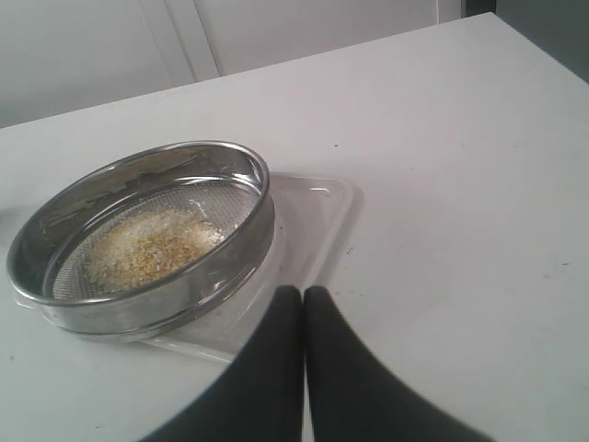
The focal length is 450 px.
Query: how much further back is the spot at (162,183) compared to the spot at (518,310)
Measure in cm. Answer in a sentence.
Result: The depth gap between the spot at (518,310) and the farther spot at (162,183) is 18.3 centimetres.
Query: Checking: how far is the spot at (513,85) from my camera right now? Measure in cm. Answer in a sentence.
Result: Looking through the camera, the spot at (513,85) is about 46.9 centimetres away.
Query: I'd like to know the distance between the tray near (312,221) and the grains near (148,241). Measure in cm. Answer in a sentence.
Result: From the tray near (312,221) to the grains near (148,241) it is 13.2 centimetres.
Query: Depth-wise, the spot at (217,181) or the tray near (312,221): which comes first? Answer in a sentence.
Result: Between the tray near (312,221) and the spot at (217,181), the nearer to the camera turns out to be the tray near (312,221).
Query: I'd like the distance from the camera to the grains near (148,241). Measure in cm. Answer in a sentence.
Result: From the viewpoint of this photo, the grains near (148,241) are 35.8 centimetres away.
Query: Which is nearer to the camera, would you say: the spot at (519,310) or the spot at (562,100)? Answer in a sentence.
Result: When the spot at (519,310) and the spot at (562,100) are compared by distance to the camera, the closer is the spot at (519,310).
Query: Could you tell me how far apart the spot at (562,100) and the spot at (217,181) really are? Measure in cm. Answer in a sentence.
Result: The vector from the spot at (562,100) to the spot at (217,181) has a length of 33.5 centimetres.
